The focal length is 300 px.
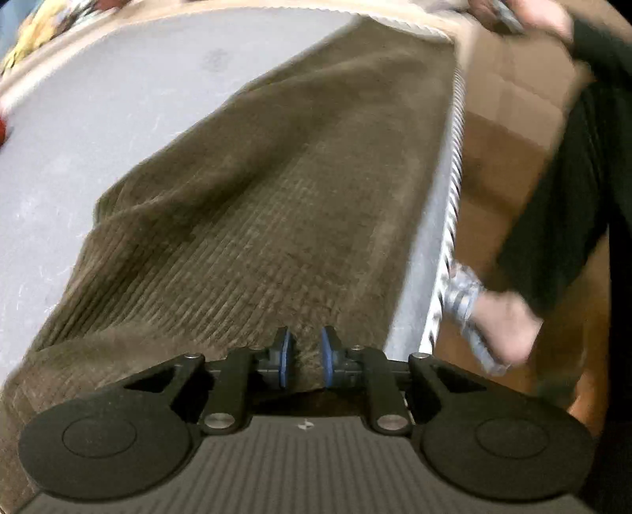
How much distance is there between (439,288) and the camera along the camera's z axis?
0.638 ft

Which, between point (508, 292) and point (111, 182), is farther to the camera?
point (508, 292)

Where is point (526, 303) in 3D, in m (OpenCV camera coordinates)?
(0.430, 0.066, 0.483)

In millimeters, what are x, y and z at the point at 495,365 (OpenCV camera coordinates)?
(416, 215, 561)

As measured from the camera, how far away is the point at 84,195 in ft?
0.826

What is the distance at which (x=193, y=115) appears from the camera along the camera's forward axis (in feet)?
1.060

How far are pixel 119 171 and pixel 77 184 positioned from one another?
0.214ft

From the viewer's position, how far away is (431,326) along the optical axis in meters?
0.182

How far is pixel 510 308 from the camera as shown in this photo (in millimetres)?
513

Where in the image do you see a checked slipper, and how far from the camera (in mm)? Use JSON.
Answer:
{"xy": [469, 304], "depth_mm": 576}

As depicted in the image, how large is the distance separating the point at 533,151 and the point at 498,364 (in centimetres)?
129.2

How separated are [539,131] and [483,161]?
0.492 m

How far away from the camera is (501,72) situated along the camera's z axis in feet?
3.064

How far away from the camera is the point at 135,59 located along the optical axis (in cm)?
51.4

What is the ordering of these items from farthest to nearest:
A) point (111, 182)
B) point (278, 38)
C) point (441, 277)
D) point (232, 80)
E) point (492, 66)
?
point (492, 66), point (278, 38), point (232, 80), point (111, 182), point (441, 277)

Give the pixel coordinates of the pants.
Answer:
(276, 206)

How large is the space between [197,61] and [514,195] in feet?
3.844

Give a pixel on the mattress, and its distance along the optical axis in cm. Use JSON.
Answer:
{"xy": [98, 118], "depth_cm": 34.6}

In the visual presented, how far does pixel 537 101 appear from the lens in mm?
945

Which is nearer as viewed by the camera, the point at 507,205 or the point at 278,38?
the point at 278,38
